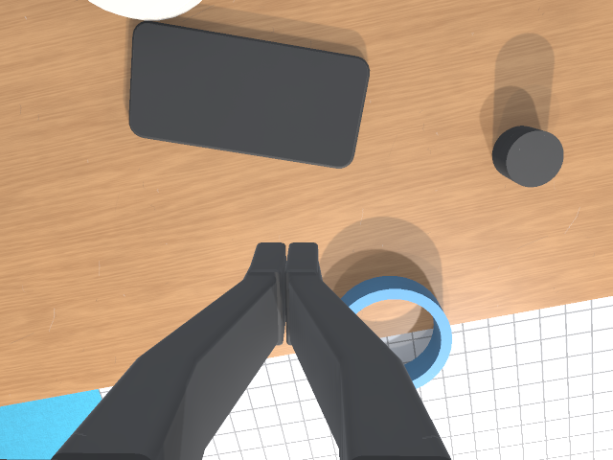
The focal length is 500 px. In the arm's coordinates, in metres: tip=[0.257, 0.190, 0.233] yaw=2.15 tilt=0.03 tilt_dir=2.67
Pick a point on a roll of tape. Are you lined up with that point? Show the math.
Roll of tape: pixel (417, 294)
Where the gripper would land: (297, 158)
Offset right in the image ≈ 0.087 m
Offset up in the image ≈ -0.099 m
Image right, in the arm's axes = (cos(yaw), sin(yaw)) = (cos(2.15), sin(2.15)) = (-0.547, 0.837)
Image up, in the arm's axes = (-sin(yaw), cos(yaw)) = (-0.837, -0.547)
Move = offset right * image right + offset up * image up = 0.087 * (-0.547, 0.837) + (-0.099) * (-0.837, -0.547) = (0.035, 0.127) m
New position = tip + move = (0.257, 0.190) + (0.035, 0.127) = (0.292, 0.317) m
Length of the move = sqrt(0.035^2 + 0.127^2) = 0.132 m
Lined up (within 0.02 m)? 0.132 >= 0.02, so no
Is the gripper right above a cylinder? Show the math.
Cylinder: pixel (528, 155)
Where the gripper would land: (297, 158)
Offset right in the image ≈ 0.154 m
Offset up in the image ≈ 0.004 m
Image right, in the arm's axes = (cos(yaw), sin(yaw)) = (cos(2.15), sin(2.15)) = (-0.547, 0.837)
Image up, in the arm's axes = (-sin(yaw), cos(yaw)) = (-0.837, -0.547)
Move = offset right * image right + offset up * image up = 0.154 * (-0.547, 0.837) + 0.004 * (-0.837, -0.547) = (-0.088, 0.127) m
New position = tip + move = (0.257, 0.190) + (-0.088, 0.127) = (0.169, 0.317) m
Length of the move = sqrt((-0.088)^2 + 0.127^2) = 0.155 m
Lined up (within 0.02 m)? 0.155 >= 0.02, so no
